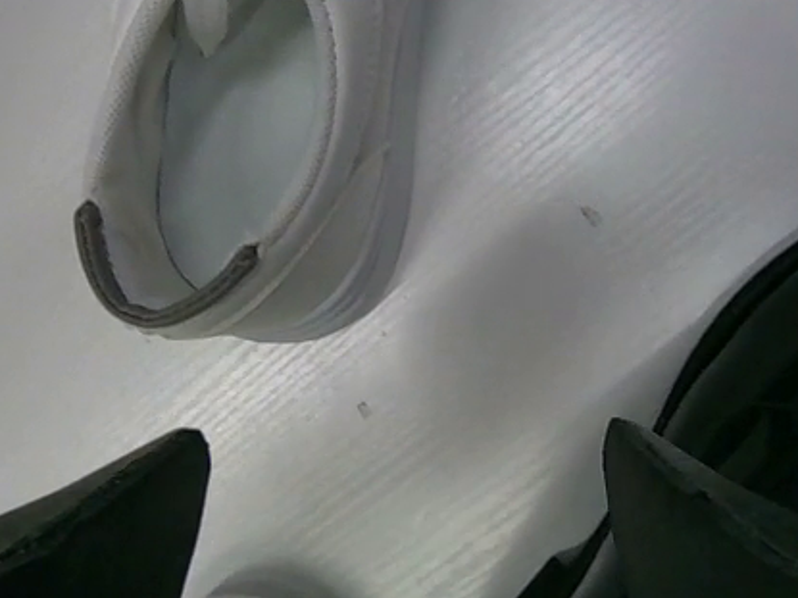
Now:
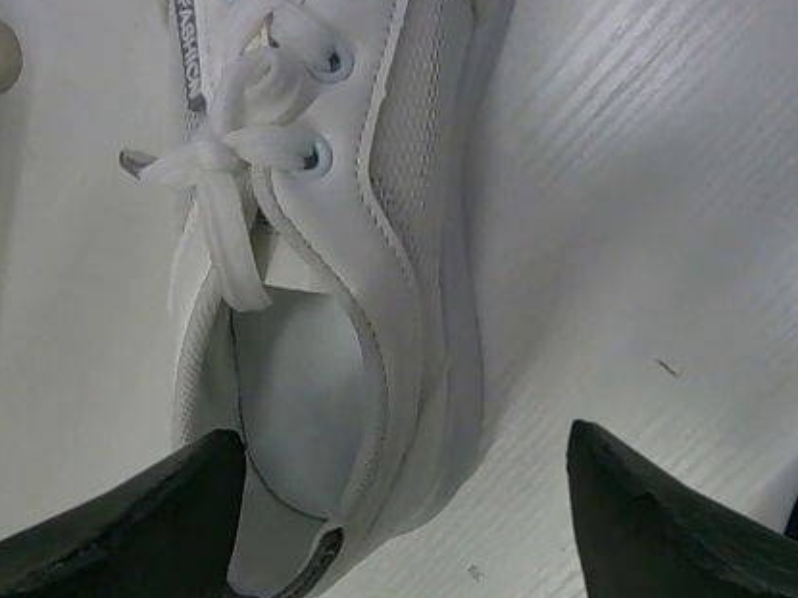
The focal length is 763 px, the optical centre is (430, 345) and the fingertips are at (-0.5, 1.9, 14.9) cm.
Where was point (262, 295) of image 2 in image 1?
out of view
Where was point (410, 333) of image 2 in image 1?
[366, 66]
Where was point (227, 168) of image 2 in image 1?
out of view
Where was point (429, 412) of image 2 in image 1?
[363, 173]
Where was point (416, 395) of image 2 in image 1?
[357, 142]
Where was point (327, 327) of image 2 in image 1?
[273, 100]
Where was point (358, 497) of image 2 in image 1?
[285, 220]
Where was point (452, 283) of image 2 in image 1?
[405, 61]
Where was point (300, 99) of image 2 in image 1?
out of view
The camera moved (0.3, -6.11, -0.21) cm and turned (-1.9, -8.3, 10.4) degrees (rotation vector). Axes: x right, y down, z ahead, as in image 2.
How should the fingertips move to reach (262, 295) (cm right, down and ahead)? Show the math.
In image 1: out of view, so can't triangulate
Estimated depth ≈ 16.3 cm
Right of the camera = (x - centre x) × depth / focal length = (262 - 430) × 16.3 / 763 = -3.6 cm
Down from the camera = (y - centre y) × depth / focal length = (295 - 345) × 16.3 / 763 = -1.1 cm
From the fingertips = (right, down, depth) - fingertips = (-3.6, -1.1, 16.3) - (-0.5, 1.9, 14.9) = (-3.1, -3.0, 1.4) cm
If I closed now, would that point be between the fingertips? no
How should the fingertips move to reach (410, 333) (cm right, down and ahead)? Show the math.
In image 1: (366, 66)
Lens distortion: small
With the camera's turn undone = (366, 66) rotated by (1.9, 8.3, -10.4) degrees = (424, 45)
Shift in y = 45 - 333 = -288 px
Pixels from centre = 45 - 345 = -300 px
Depth = (focal length × move down - pixels from centre × move ahead) / shift = (763 × (-6.11) - (-300) × (-0.21)) / (-288) = (-4661.93 - 63) / (-288) = -4724.93 / (-288) = 16.4 cm
Right of the camera = (x - centre x) × depth / focal length = (410 - 430) × 16.4 / 763 = -0.4 cm
Down from the camera = (y - centre y) × depth / focal length = (333 - 345) × 16.4 / 763 = -0.3 cm
From the fingertips = (right, down, depth) - fingertips = (-0.4, -0.3, 16.4) - (-0.5, 1.9, 14.9) = (0.1, -2.2, 1.5) cm
If I closed now, would that point be between the fingertips? no
